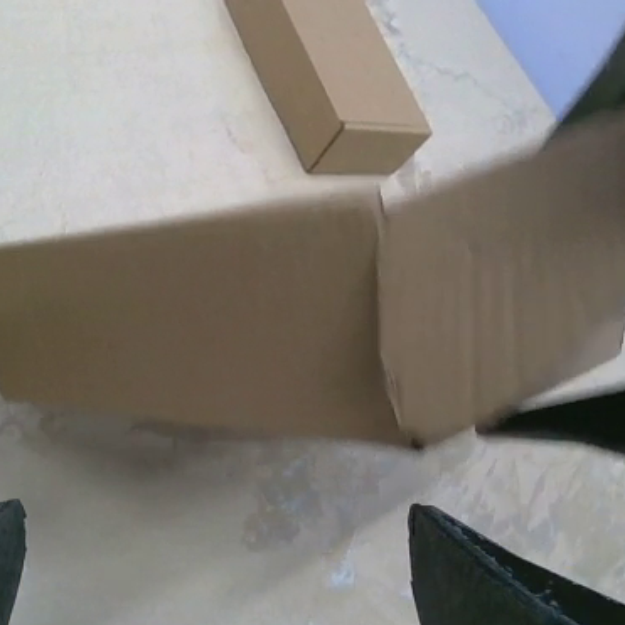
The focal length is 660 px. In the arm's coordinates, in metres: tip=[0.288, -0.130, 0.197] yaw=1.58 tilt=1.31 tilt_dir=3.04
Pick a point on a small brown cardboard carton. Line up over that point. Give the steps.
Small brown cardboard carton: pixel (324, 315)
Where the gripper would land: (61, 623)
Gap right in the picture ~ 0.018 m
Gap up in the picture ~ 0.047 m
Picture right, in the arm's axes = (cos(yaw), sin(yaw)) = (cos(1.58), sin(1.58)) = (-0.009, 1.000)
Picture up, in the arm's axes = (-sin(yaw), cos(yaw)) = (-1.000, -0.009)
Move = gap right * picture right + gap up * picture up = 0.018 * (-0.009, 1.000) + 0.047 * (-1.000, -0.009) = (-0.047, 0.018) m
Goal = tip + move = (0.288, -0.130) + (-0.047, 0.018) = (0.241, -0.112) m
Length of the move = sqrt((-0.047)**2 + 0.018**2) = 0.050 m
Lined up before moving (within 0.02 m)? 0.050 >= 0.02, so no
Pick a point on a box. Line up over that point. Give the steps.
Box: pixel (337, 91)
Where the gripper would land: (61, 623)
Gap right in the picture ~ 0.140 m
Gap up in the picture ~ 0.368 m
Picture right, in the arm's axes = (cos(yaw), sin(yaw)) = (cos(1.58), sin(1.58)) = (-0.009, 1.000)
Picture up, in the arm's axes = (-sin(yaw), cos(yaw)) = (-1.000, -0.009)
Move = gap right * picture right + gap up * picture up = 0.140 * (-0.009, 1.000) + 0.368 * (-1.000, -0.009) = (-0.369, 0.137) m
Goal = tip + move = (0.288, -0.130) + (-0.369, 0.137) = (-0.081, 0.007) m
Length of the move = sqrt((-0.369)**2 + 0.137**2) = 0.394 m
Lined up before moving (within 0.02 m)? 0.394 >= 0.02, so no
